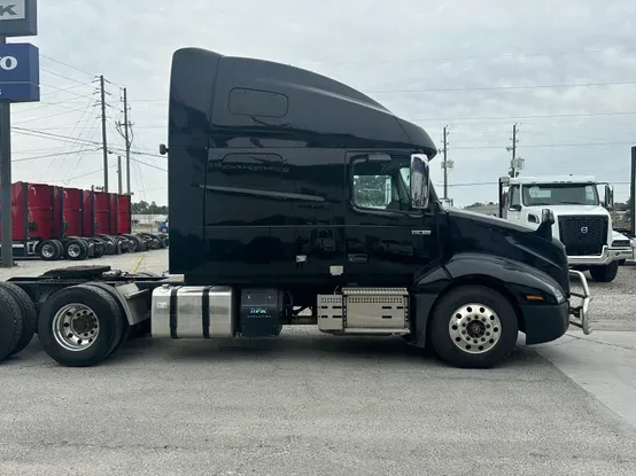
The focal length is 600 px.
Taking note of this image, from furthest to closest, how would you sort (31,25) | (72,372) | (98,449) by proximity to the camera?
1. (31,25)
2. (72,372)
3. (98,449)

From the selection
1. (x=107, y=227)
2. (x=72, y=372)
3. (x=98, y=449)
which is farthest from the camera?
(x=107, y=227)

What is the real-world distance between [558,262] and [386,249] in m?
2.15

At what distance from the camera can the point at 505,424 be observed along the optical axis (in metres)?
5.13

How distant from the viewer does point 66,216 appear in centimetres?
2778

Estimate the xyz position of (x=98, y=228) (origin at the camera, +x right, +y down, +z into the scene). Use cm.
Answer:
(-1166, -49, 3112)

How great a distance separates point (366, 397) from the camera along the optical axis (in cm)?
588

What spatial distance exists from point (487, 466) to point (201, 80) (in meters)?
5.17

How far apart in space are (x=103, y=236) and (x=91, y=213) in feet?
4.94

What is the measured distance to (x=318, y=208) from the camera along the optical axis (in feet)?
23.5

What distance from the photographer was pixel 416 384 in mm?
6351

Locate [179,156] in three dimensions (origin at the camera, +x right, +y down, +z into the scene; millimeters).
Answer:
(-1654, -975, 7053)

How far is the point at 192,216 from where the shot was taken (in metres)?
7.08

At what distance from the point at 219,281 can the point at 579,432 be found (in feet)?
13.9

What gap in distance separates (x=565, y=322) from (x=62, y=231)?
81.0 ft

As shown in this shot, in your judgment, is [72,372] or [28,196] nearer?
[72,372]

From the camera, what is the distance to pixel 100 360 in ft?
22.9

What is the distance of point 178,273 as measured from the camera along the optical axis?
7286 millimetres

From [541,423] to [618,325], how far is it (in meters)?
5.85

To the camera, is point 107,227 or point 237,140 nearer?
point 237,140

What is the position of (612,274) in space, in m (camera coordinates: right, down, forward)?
(7.62, 0.95, 15.83)

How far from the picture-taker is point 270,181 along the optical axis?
7.11 metres

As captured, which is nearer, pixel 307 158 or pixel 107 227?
pixel 307 158
